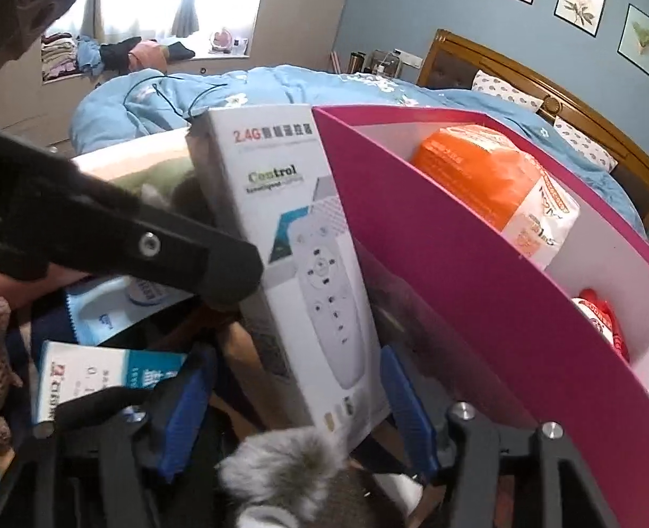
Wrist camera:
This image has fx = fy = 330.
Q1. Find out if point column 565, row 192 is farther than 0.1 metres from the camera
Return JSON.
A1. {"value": true}

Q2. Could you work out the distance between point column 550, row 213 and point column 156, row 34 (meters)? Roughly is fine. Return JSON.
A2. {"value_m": 2.4}

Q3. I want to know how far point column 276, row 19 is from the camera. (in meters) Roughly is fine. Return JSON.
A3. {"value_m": 1.9}

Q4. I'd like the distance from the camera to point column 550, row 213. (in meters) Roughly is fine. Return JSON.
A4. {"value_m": 0.2}

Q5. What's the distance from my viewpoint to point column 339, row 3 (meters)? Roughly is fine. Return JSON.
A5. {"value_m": 2.0}

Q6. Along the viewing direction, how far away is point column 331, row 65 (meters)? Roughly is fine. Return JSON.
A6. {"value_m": 2.4}

